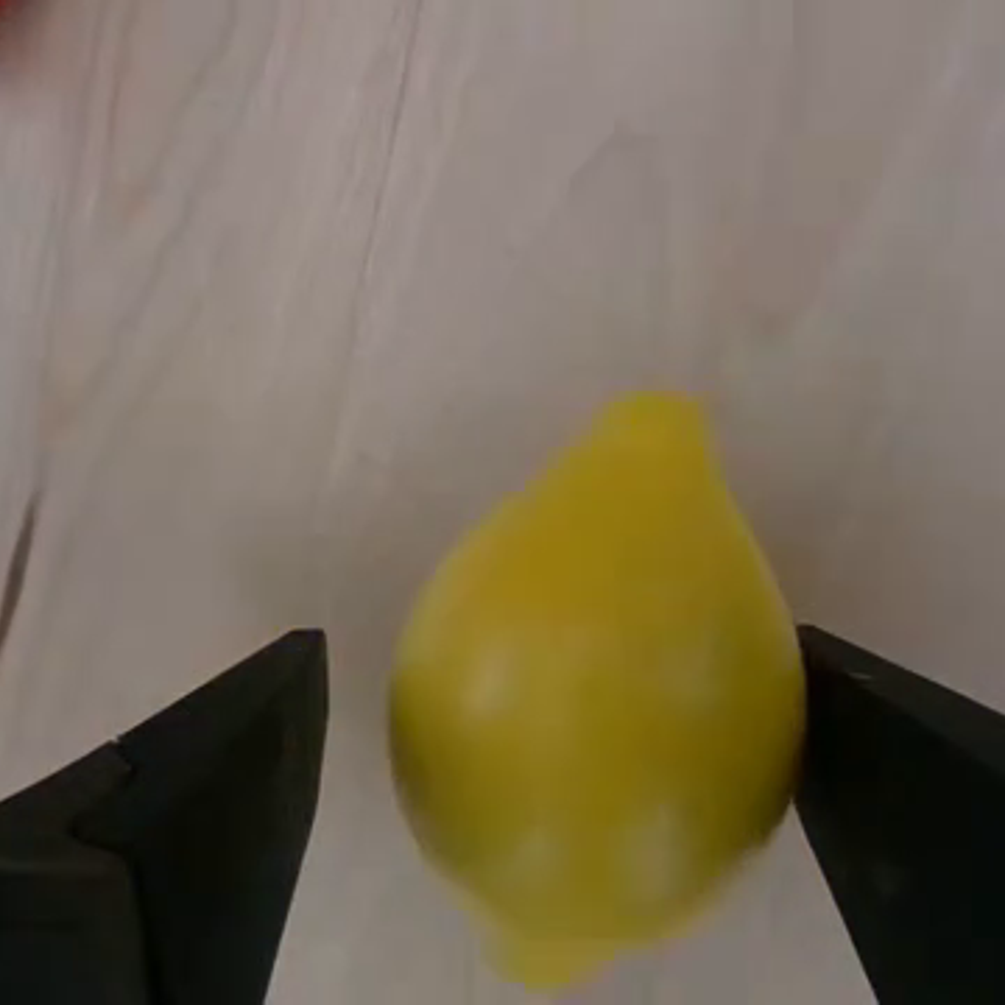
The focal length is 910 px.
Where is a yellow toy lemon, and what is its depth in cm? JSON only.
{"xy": [598, 693], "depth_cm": 8.2}
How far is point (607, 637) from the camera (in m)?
0.083
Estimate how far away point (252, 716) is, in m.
0.079
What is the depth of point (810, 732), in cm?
8.2
